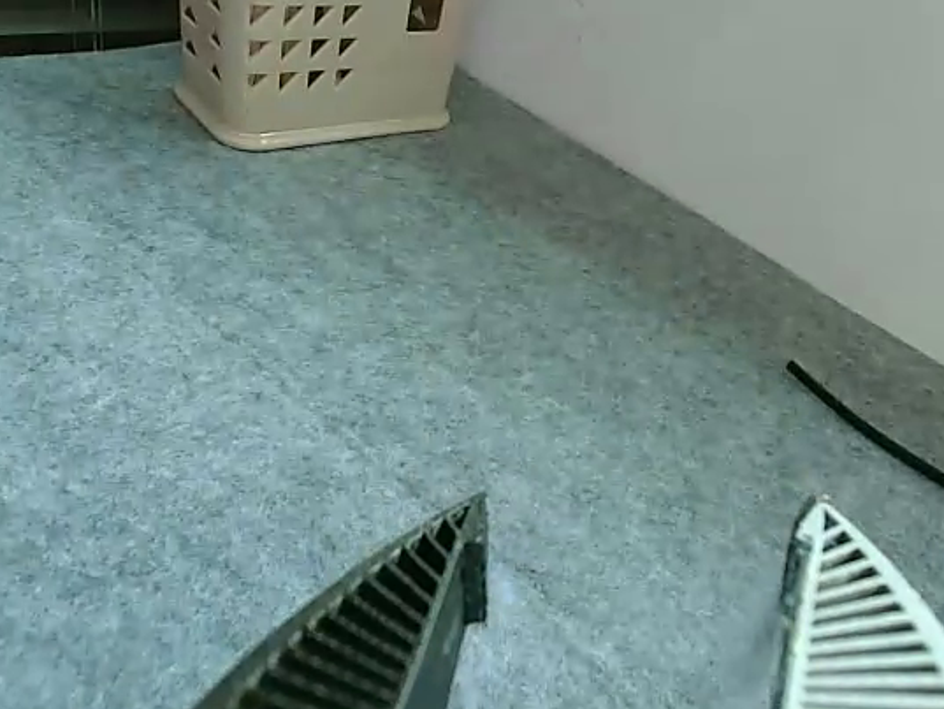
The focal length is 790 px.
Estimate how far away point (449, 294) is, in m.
0.345
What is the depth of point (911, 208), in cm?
41.2
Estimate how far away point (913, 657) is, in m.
0.088
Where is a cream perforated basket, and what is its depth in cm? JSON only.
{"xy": [319, 58], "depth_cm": 37.0}
